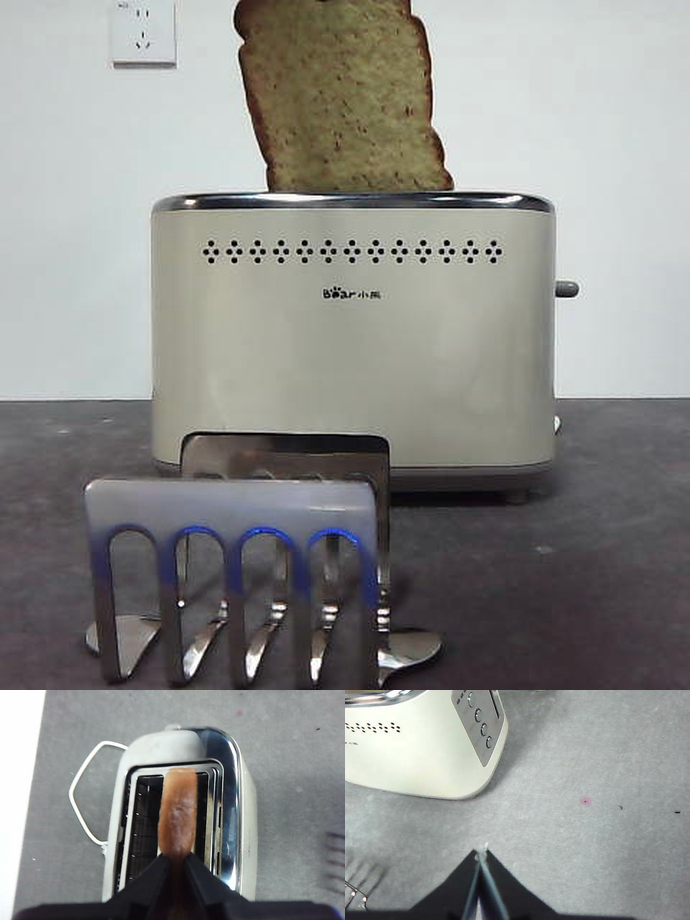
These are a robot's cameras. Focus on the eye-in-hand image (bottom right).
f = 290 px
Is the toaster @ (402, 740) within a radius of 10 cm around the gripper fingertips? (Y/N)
N
